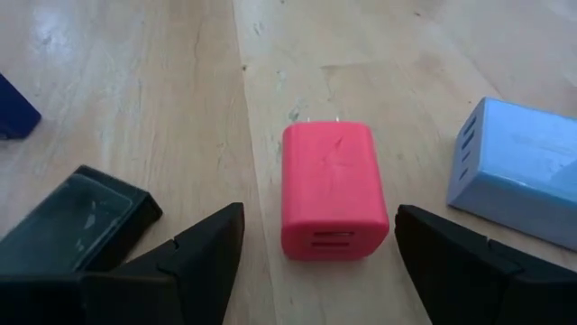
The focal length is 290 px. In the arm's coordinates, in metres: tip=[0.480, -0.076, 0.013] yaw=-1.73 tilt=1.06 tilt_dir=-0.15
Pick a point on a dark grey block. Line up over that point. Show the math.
Dark grey block: at (67, 221)
Where the gripper would land: (318, 213)
Offset right in the image ~ -0.086 m
Offset up in the image ~ -0.009 m
Image right, in the arm's axes = (cos(yaw), sin(yaw)) = (cos(-1.73), sin(-1.73)) = (-0.159, -0.987)
Image up, in the arm's axes = (-sin(yaw), cos(yaw)) = (0.987, -0.159)
Move = offset right * image right + offset up * image up = -0.086 * (-0.159, -0.987) + (-0.009) * (0.987, -0.159) = (0.005, 0.086) m
Goal = tip + move = (0.480, -0.076) + (0.005, 0.086) = (0.485, 0.010) m
Length of the move = sqrt(0.005**2 + 0.086**2) = 0.086 m
Lined up before the move (within 0.02 m)? 0.086 >= 0.02, so no
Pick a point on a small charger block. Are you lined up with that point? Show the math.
Small charger block: at (335, 189)
Where the gripper would land: (318, 213)
Offset right in the image ~ 0.003 m
Offset up in the image ~ -0.007 m, after correcting for the viewing angle (in raw pixels, the point is above the landing spot)
Image right, in the arm's axes = (cos(yaw), sin(yaw)) = (cos(-1.73), sin(-1.73)) = (-0.159, -0.987)
Image up, in the arm's axes = (-sin(yaw), cos(yaw)) = (0.987, -0.159)
Move = offset right * image right + offset up * image up = 0.003 * (-0.159, -0.987) + (-0.007) * (0.987, -0.159) = (-0.007, -0.002) m
Goal = tip + move = (0.480, -0.076) + (-0.007, -0.002) = (0.473, -0.078) m
Length of the move = sqrt((-0.007)**2 + (-0.002)**2) = 0.007 m
Lined up (within 0.02 m)? 0.007 < 0.02, so yes
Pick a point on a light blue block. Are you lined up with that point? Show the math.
Light blue block: at (522, 184)
Where the gripper would land: (318, 213)
Offset right in the image ~ 0.066 m
Offset up in the image ~ 0.000 m
Image right, in the arm's axes = (cos(yaw), sin(yaw)) = (cos(-1.73), sin(-1.73)) = (-0.159, -0.987)
Image up, in the arm's axes = (-sin(yaw), cos(yaw)) = (0.987, -0.159)
Move = offset right * image right + offset up * image up = 0.066 * (-0.159, -0.987) + 0.000 * (0.987, -0.159) = (-0.010, -0.065) m
Goal = tip + move = (0.480, -0.076) + (-0.010, -0.065) = (0.470, -0.141) m
Length of the move = sqrt((-0.010)**2 + (-0.065)**2) = 0.066 m
Lined up (within 0.02 m)? 0.066 >= 0.02, so no
